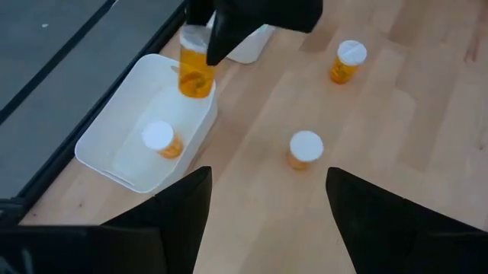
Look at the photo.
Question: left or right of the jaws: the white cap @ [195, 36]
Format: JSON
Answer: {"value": "left"}

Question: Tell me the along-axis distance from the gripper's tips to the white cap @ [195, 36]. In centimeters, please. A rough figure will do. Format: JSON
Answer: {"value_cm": 18}

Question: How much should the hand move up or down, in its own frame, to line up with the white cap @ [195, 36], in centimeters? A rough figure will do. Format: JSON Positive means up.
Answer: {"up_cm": 7}

